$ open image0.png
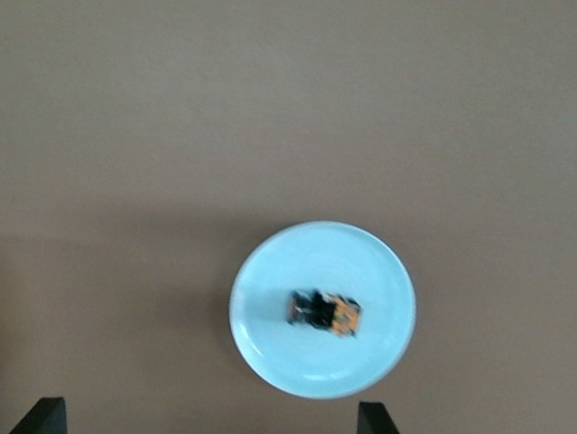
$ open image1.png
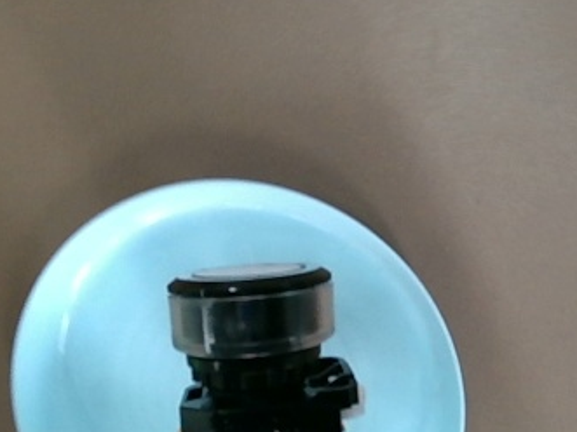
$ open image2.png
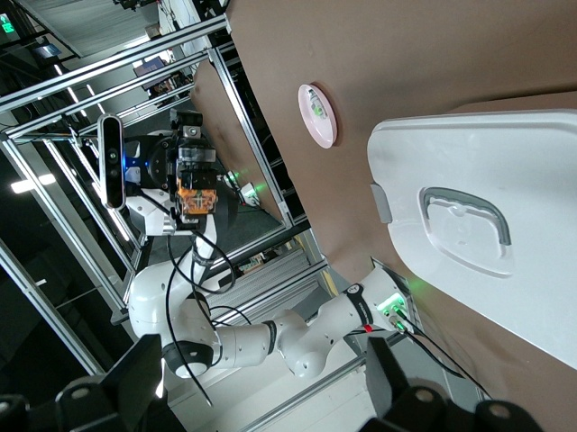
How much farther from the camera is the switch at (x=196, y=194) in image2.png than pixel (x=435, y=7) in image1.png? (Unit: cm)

15.1 centimetres

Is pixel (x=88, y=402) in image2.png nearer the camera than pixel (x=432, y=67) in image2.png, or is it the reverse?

pixel (x=88, y=402) in image2.png

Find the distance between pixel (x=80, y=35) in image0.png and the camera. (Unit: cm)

approximately 46.5 centimetres

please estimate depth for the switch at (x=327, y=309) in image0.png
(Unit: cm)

approximately 49.3 centimetres

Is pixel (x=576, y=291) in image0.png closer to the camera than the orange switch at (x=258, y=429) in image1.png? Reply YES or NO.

NO

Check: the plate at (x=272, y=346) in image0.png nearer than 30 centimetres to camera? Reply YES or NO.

NO

